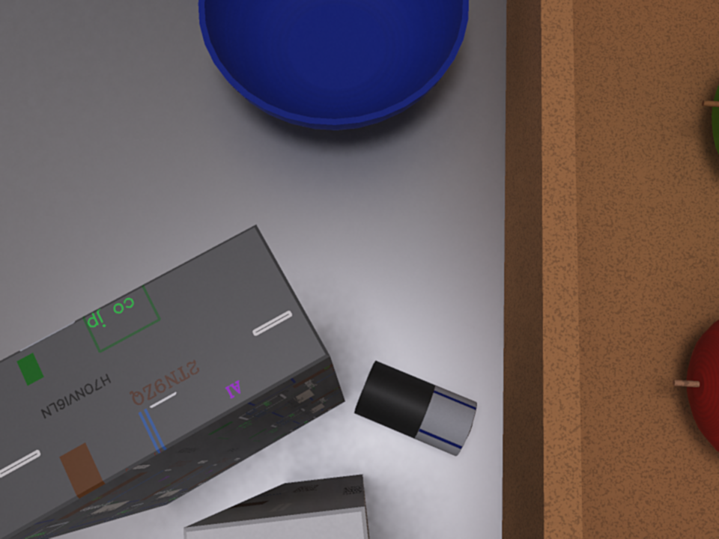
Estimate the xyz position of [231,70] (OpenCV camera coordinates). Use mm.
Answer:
(-63, -98, 340)

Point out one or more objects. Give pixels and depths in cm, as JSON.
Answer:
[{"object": "box", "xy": [158, 392], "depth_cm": 16.5}]

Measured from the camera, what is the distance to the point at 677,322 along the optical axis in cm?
33.4

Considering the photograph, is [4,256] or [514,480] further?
[4,256]

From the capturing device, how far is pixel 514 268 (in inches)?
12.54

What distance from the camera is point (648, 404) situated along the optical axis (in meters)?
0.33

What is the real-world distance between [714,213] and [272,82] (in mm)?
234

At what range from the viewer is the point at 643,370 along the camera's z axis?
1.078ft

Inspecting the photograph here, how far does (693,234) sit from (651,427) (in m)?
0.10

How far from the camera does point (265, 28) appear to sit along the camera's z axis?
371 mm

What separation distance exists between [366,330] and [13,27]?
256 mm

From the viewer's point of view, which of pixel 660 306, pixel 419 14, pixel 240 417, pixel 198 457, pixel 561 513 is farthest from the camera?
pixel 419 14

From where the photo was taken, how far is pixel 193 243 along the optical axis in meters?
0.35

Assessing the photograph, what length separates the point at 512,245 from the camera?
12.86 inches

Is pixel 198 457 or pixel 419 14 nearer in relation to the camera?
pixel 198 457

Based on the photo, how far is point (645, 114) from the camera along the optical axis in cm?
36.2

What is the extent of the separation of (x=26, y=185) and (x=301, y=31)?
6.49 inches

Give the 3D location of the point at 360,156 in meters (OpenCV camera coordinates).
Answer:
(0.001, -0.059, 0.361)
